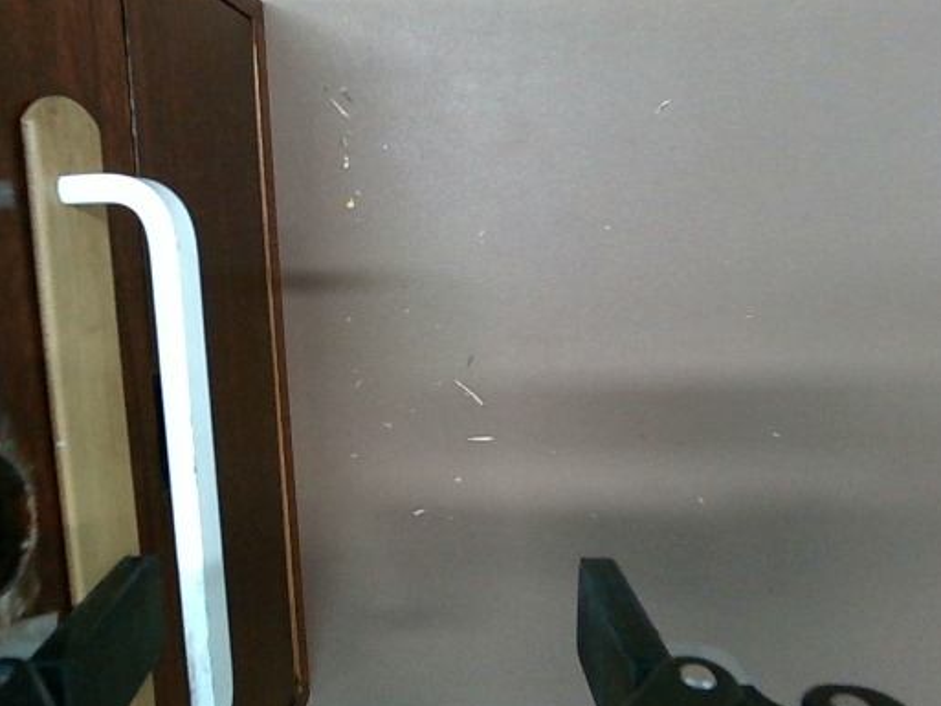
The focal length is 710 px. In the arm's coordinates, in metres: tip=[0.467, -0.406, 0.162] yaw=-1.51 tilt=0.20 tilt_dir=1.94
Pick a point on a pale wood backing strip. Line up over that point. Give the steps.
Pale wood backing strip: at (85, 397)
Where the gripper would land: (462, 391)
Gap right in the picture ≈ -0.080 m
Gap up in the picture ≈ 0.037 m
Picture right, in the arm's axes = (cos(yaw), sin(yaw)) = (cos(-1.51), sin(-1.51)) = (0.061, -0.998)
Picture up, in the arm's axes = (-sin(yaw), cos(yaw)) = (0.998, 0.061)
Move = gap right * picture right + gap up * picture up = -0.080 * (0.061, -0.998) + 0.037 * (0.998, 0.061) = (0.032, 0.082) m
Goal = tip + move = (0.467, -0.406) + (0.032, 0.082) = (0.499, -0.324) m
Distance to move = sqrt(0.032^2 + 0.082^2) = 0.088 m
Lined up before the move (within 0.02 m)? 0.088 >= 0.02, so no
